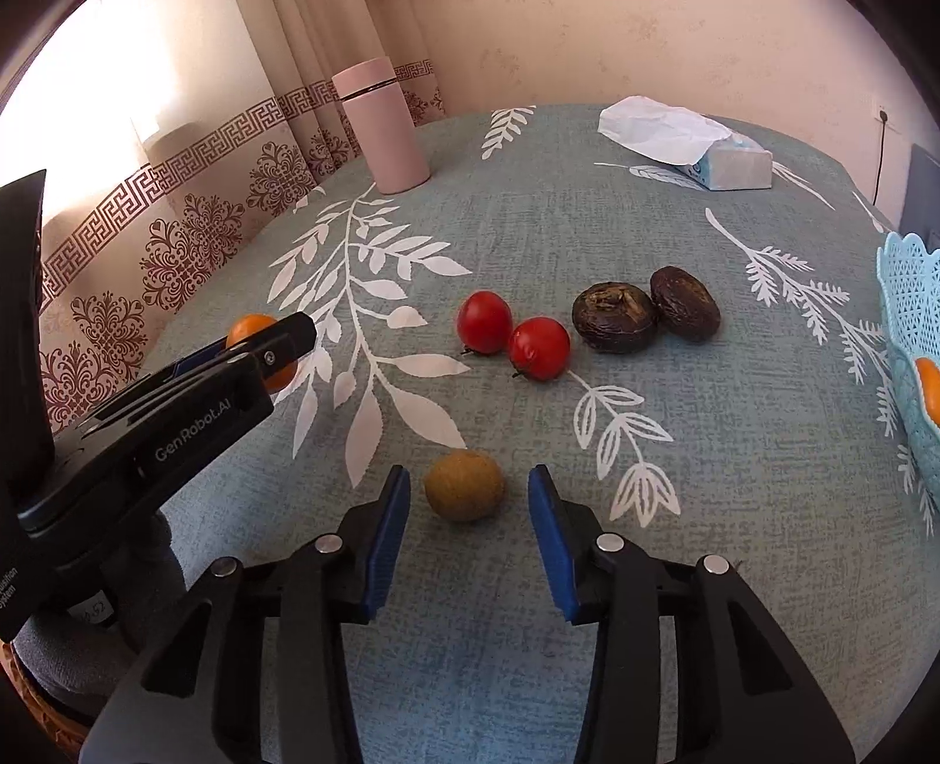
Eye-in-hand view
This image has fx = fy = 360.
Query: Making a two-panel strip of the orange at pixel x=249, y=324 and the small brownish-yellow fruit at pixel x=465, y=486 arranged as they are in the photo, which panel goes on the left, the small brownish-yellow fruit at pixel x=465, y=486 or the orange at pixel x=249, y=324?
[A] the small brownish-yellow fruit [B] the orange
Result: [B]
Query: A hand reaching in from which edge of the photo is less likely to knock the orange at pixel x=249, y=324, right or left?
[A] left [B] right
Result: [B]
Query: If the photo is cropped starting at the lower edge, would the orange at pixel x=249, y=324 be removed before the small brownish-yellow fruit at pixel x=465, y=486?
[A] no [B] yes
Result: [A]
